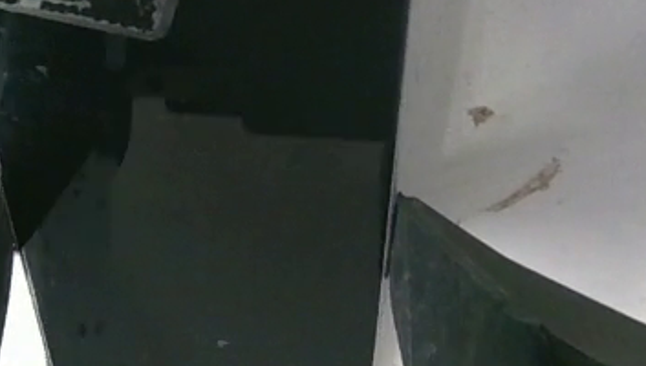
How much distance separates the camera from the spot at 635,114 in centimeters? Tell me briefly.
Maybe 13.8 cm.
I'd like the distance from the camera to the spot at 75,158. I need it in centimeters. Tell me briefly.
The spot at 75,158 sits about 14.8 cm away.
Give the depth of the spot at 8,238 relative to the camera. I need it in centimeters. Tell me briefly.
13.7 cm or so.
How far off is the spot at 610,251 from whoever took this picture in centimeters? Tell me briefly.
It's roughly 15.3 cm from the lens.
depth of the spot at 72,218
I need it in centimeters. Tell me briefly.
Roughly 15.6 cm.
